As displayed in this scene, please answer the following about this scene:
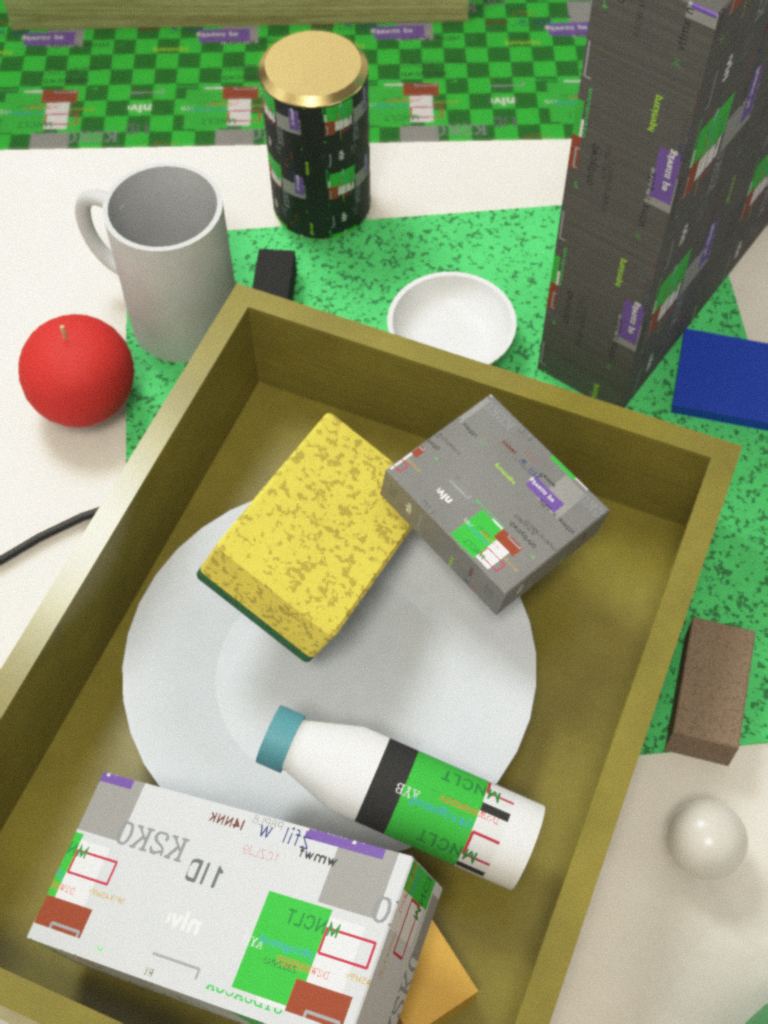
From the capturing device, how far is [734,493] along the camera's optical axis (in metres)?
0.792

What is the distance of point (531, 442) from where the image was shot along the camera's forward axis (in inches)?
27.88

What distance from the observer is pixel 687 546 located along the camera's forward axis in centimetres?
68.7

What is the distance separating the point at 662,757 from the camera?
71.0 cm

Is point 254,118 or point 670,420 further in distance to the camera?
point 254,118

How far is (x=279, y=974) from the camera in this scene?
561 millimetres

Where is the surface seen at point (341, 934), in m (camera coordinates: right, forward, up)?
(-0.018, 0.561, -0.176)

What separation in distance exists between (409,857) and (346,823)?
0.109 m

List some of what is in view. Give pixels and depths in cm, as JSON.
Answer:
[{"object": "box", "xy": [237, 909], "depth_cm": 58.3}, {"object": "bottle", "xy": [406, 794], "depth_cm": 62.4}]

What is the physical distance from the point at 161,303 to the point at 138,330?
45mm

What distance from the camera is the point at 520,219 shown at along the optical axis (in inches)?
35.64

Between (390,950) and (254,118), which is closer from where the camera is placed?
(390,950)

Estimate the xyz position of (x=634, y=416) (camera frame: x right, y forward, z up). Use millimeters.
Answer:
(136, 730, 52)

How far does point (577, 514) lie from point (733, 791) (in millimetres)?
167

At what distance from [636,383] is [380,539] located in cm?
21.4

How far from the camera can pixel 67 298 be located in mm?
875

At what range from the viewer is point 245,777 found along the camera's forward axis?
0.692 metres

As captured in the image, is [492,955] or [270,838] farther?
[492,955]
